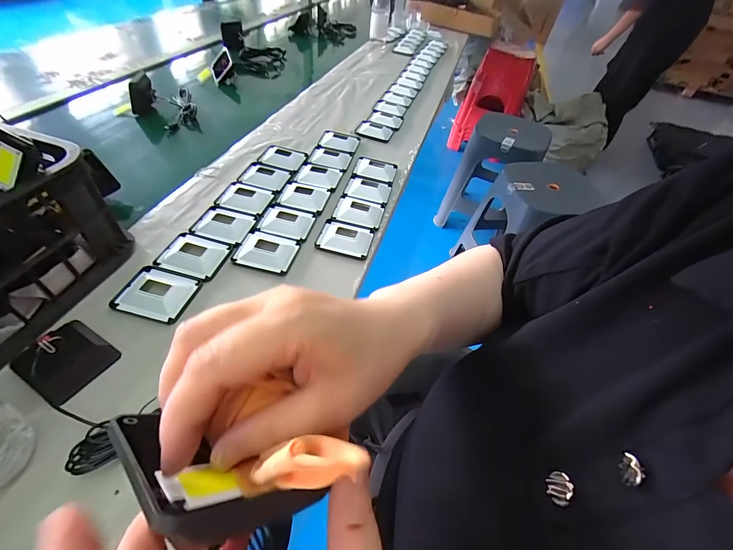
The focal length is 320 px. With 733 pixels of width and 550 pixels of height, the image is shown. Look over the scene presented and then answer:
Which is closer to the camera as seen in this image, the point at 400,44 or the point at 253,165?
the point at 253,165

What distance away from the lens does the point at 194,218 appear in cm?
49.4

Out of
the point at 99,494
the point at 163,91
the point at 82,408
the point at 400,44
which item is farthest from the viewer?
the point at 400,44

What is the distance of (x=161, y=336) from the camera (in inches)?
14.18

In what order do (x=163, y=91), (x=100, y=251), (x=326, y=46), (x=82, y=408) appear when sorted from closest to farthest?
(x=82, y=408)
(x=100, y=251)
(x=163, y=91)
(x=326, y=46)

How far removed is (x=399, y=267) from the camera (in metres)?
1.77

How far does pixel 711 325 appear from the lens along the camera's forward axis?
148 millimetres

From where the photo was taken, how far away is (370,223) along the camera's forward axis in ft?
1.70

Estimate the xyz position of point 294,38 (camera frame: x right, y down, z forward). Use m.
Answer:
(-0.241, -0.797, 1.087)

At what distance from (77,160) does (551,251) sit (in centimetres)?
46.3

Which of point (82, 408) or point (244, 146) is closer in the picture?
point (82, 408)

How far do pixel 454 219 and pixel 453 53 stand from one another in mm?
827

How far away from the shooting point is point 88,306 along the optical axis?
0.37 meters

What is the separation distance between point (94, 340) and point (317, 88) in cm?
77.3

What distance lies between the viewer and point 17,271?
1.018 ft

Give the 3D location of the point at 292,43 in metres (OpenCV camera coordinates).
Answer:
(-0.253, -0.795, 1.109)

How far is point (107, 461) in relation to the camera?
10.69 inches

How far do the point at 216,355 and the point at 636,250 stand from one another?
23.3 cm

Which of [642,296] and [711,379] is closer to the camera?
[711,379]

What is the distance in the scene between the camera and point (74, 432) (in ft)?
0.95

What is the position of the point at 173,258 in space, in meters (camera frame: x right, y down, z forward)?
(-0.249, -0.021, 0.417)

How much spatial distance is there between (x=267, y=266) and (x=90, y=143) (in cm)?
56.7

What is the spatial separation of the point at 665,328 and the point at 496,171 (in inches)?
74.62
